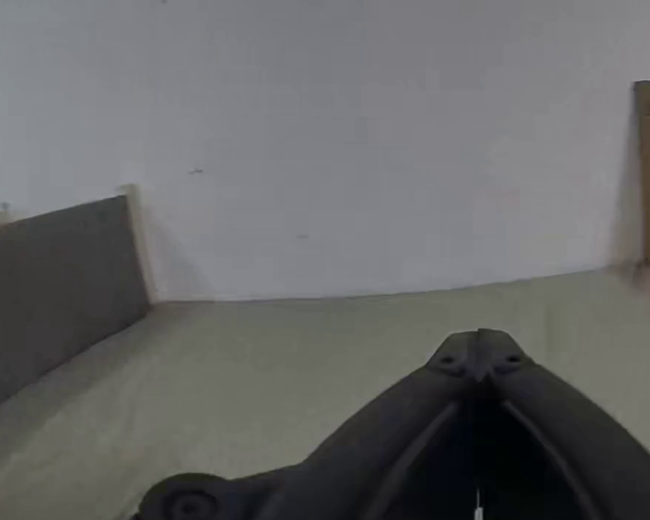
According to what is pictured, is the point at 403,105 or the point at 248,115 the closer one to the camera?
the point at 403,105

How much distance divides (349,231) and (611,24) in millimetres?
892

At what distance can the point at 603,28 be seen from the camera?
75.2 centimetres

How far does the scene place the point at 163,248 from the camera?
1.36 meters

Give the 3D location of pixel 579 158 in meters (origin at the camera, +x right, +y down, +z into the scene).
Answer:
(0.628, -0.241, 0.881)

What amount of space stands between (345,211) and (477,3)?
0.65m

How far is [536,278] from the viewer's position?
0.99 meters

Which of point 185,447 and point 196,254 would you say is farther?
point 196,254

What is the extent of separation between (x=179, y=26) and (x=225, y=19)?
172 millimetres

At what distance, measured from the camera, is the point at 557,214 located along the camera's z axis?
3.089ft

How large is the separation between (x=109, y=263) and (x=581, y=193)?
134.5 centimetres

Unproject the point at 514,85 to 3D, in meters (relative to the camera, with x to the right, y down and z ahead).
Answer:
(0.451, -0.424, 0.879)

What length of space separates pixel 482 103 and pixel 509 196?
0.813 ft

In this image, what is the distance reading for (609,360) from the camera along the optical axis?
0.58 meters

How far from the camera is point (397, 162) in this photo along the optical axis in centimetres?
103.3

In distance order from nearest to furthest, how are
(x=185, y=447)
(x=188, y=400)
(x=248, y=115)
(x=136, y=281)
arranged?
1. (x=185, y=447)
2. (x=188, y=400)
3. (x=248, y=115)
4. (x=136, y=281)

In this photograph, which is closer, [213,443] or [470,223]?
[213,443]

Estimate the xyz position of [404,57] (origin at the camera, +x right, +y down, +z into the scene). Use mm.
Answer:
(179, -504, 947)

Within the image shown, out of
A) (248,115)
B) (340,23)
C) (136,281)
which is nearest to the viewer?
(340,23)

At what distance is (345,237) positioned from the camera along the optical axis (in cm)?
113.9

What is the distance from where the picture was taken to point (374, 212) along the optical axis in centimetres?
109.2

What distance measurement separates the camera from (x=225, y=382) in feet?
2.70

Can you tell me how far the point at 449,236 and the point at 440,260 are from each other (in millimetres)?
72
